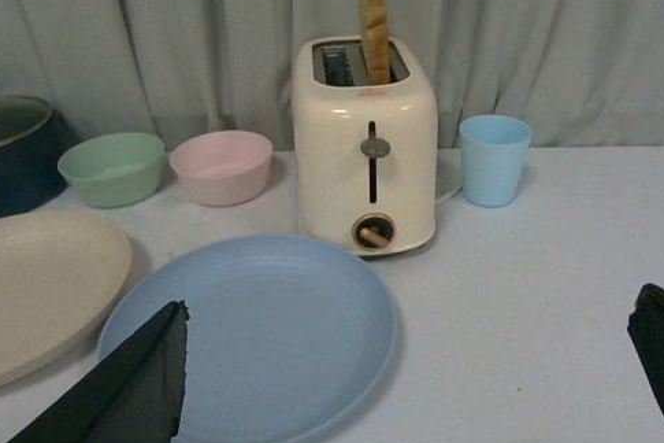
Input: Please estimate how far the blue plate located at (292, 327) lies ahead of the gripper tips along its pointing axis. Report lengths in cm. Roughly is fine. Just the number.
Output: 25
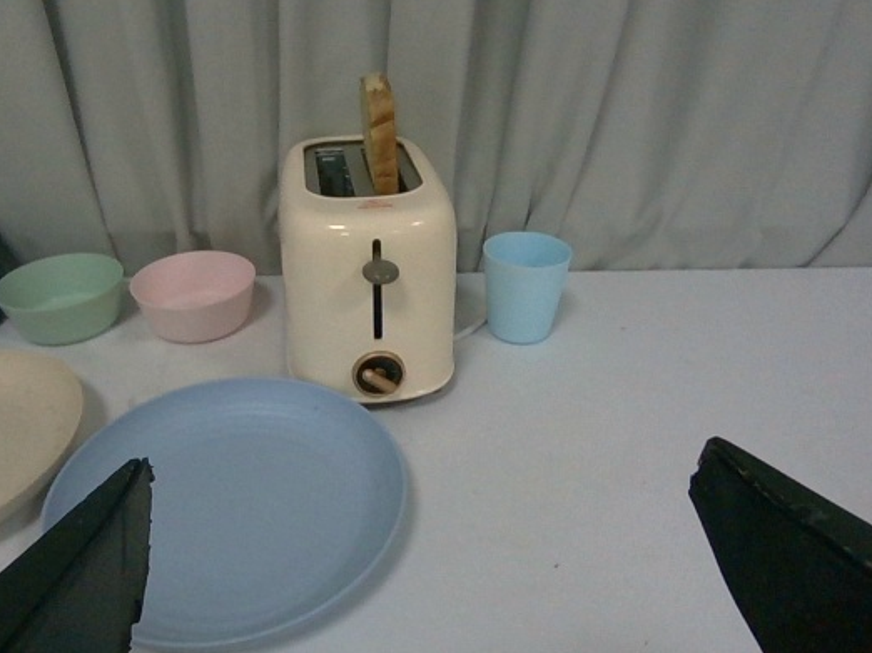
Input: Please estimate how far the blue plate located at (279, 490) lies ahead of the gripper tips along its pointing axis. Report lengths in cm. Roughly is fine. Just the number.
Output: 25
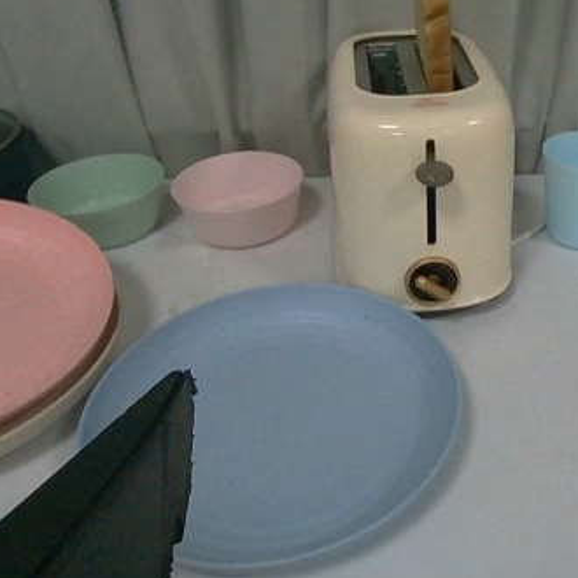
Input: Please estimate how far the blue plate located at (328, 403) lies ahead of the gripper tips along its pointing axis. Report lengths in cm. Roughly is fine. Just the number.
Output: 25
